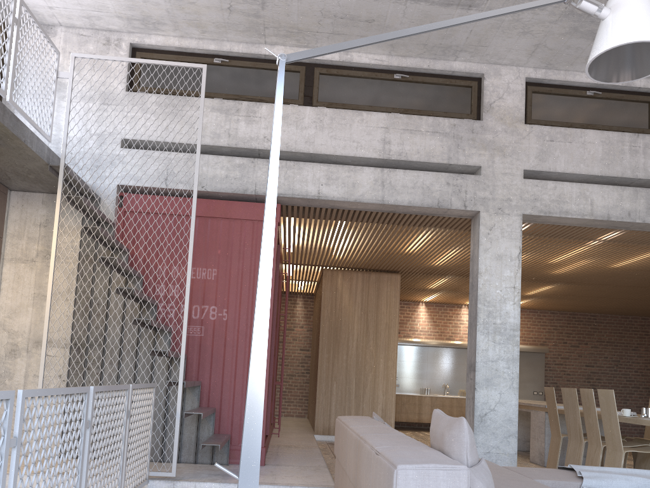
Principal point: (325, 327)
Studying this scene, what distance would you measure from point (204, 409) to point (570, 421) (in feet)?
15.3

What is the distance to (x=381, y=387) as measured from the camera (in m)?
10.4

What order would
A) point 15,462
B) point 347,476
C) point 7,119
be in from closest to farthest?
point 15,462, point 347,476, point 7,119

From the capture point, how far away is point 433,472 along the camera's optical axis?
2.41 meters

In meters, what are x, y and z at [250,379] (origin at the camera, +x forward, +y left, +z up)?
(2.60, 0.35, -0.24)

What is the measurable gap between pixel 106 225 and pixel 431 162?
393 centimetres

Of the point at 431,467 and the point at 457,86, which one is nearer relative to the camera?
the point at 431,467

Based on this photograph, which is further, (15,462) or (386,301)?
(386,301)

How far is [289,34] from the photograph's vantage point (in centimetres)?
653

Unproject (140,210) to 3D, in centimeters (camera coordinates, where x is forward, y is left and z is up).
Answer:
(658, 218, 139)

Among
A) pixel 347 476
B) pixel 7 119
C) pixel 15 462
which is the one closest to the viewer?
pixel 15 462

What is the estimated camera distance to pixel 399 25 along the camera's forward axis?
20.5ft

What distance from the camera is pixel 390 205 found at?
6717 mm

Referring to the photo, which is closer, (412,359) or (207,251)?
(207,251)

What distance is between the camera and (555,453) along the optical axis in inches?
299

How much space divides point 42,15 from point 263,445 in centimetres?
558

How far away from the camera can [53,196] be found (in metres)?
6.43

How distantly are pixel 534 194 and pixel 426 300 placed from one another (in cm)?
755

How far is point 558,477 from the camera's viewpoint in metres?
4.51

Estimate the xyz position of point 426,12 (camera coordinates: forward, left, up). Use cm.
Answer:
(601, -110, 340)

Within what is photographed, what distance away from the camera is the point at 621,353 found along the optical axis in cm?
1489

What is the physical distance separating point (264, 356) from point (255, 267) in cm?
413

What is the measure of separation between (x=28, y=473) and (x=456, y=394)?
40.4ft
